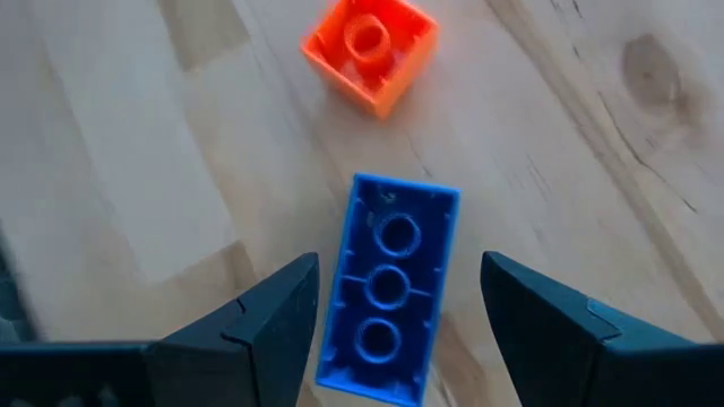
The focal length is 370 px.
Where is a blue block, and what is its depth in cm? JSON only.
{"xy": [386, 300], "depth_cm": 10.9}
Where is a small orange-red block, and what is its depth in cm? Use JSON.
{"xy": [368, 49], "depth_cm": 11.8}
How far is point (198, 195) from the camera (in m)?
0.140
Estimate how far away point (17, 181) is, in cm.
15.2
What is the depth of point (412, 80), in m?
0.127
